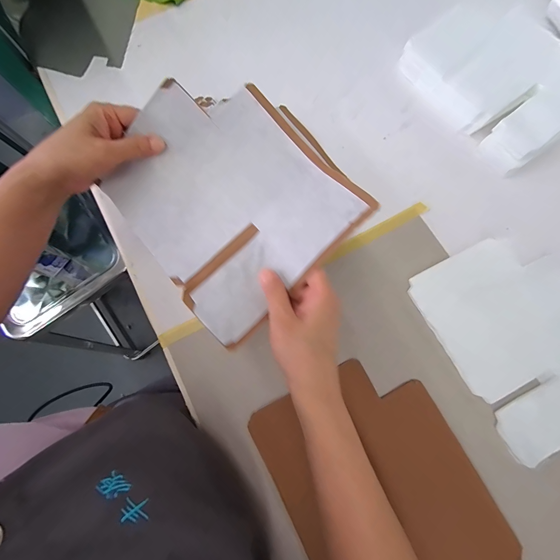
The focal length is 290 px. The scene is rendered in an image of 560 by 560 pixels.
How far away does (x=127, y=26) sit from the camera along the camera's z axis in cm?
46.0

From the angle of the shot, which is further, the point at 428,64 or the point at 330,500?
the point at 428,64

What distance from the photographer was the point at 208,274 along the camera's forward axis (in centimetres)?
27.3

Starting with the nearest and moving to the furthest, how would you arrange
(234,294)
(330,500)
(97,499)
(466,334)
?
(97,499)
(330,500)
(234,294)
(466,334)

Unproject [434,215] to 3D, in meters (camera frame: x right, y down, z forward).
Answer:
(0.208, -0.087, 0.386)

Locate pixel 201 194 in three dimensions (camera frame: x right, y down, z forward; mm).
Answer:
(-81, -88, 297)

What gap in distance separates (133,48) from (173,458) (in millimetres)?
574

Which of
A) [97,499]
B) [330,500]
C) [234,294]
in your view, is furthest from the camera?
[234,294]

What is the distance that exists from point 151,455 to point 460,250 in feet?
1.31

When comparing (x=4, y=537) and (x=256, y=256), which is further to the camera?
(x=256, y=256)

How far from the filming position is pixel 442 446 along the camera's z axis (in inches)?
12.48

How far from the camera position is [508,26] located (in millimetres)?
417

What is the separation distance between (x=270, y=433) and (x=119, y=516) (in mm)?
194

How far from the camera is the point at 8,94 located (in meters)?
0.85

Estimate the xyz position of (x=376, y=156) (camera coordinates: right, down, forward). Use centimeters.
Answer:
(13.8, -17.6, 41.0)

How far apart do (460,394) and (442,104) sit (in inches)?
15.56

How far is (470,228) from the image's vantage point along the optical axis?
37.7cm

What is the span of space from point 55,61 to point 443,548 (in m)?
0.81

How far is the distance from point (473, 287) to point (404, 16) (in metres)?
0.43

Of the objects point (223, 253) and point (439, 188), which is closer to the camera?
point (223, 253)

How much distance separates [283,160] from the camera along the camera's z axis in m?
0.29

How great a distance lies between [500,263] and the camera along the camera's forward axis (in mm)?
360

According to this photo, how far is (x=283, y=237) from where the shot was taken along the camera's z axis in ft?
0.90
